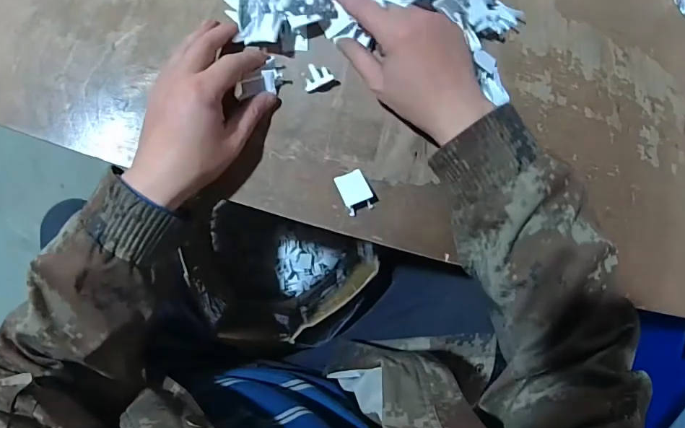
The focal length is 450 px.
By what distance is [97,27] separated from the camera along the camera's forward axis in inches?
14.47

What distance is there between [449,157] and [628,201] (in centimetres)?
24.5

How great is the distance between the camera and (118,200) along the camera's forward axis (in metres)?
0.303

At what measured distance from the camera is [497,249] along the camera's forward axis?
0.327 metres

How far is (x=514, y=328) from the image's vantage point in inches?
13.74

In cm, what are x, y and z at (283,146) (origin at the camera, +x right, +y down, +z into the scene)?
(-5.0, -5.7, 37.3)

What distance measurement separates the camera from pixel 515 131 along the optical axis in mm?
324

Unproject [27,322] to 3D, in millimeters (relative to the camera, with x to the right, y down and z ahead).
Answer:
(-242, 98, 282)

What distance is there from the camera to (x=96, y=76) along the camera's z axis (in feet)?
1.196

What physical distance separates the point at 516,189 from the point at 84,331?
34.8cm

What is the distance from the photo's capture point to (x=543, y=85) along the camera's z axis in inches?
15.92

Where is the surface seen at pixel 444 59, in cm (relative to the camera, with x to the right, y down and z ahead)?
(8.1, -11.3, 31.8)

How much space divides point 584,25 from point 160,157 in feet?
1.514

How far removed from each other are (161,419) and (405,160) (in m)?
0.291

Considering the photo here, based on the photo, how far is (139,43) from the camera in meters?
0.371

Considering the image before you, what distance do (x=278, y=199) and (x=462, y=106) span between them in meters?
0.167

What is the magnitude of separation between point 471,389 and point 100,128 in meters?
0.510

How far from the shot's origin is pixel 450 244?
1.255 feet
